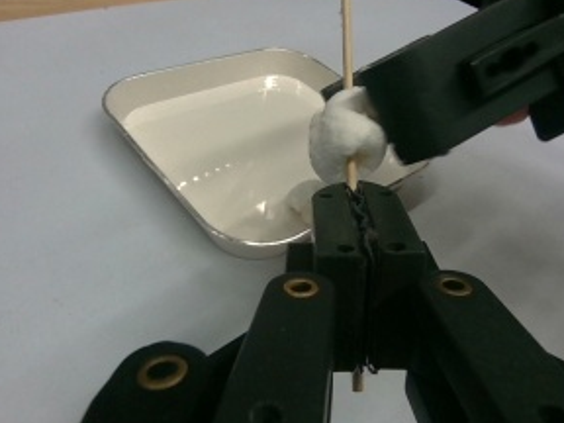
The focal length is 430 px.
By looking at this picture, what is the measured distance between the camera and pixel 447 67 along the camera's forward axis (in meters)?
0.089

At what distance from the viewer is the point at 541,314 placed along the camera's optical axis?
0.638 feet

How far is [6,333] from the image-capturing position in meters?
0.162

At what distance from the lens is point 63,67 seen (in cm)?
29.1

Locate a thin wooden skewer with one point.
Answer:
(347, 30)

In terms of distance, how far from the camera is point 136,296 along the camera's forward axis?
17.9 centimetres

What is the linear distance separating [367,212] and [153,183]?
0.519ft

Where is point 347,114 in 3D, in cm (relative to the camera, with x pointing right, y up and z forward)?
(1.8, 2.6, 11.1)

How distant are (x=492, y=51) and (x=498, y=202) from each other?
0.185 m

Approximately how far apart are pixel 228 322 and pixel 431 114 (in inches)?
4.73

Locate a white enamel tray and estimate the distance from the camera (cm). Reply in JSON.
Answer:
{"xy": [190, 118], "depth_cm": 26.5}

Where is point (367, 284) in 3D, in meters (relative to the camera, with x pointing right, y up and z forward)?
(0.016, -0.014, 0.081)

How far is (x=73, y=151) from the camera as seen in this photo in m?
0.235

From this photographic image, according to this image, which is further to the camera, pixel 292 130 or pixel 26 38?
pixel 26 38

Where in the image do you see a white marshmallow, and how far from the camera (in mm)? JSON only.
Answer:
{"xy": [343, 143], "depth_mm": 114}

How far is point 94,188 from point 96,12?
0.212 meters

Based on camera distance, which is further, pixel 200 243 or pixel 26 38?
pixel 26 38

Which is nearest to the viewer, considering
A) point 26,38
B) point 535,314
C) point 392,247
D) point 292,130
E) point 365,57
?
point 392,247

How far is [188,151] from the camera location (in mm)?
244

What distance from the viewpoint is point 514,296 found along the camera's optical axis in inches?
7.87
